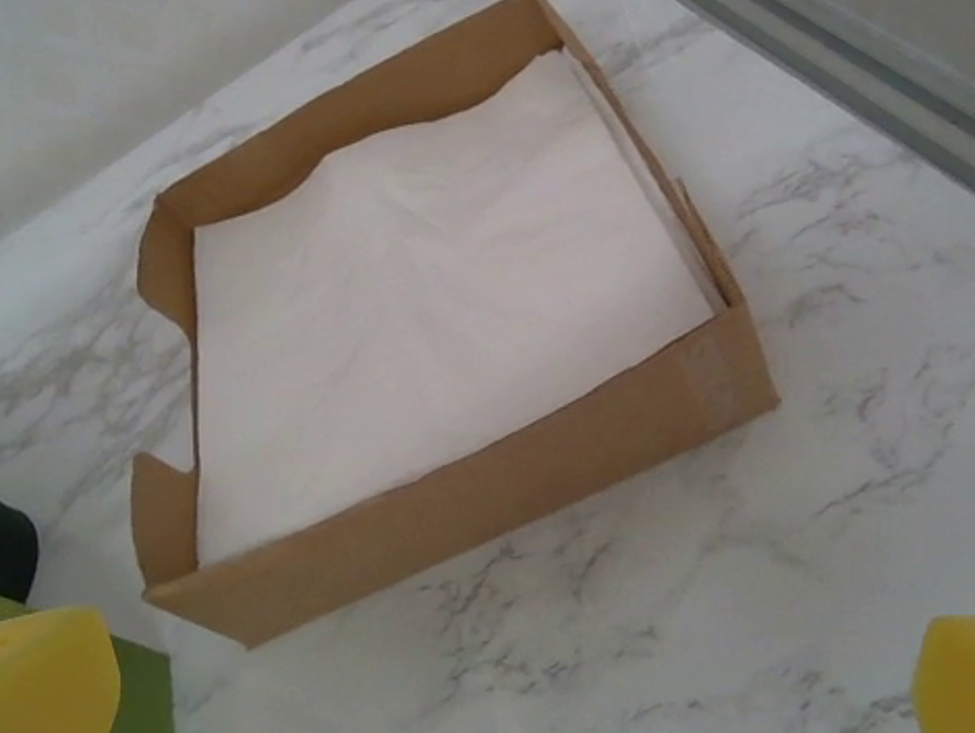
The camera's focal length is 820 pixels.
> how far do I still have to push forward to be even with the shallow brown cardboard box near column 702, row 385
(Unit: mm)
That'd be 144 mm.
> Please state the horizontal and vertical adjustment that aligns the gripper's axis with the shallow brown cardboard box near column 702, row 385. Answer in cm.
Go 5.4 cm right and 4.1 cm down.
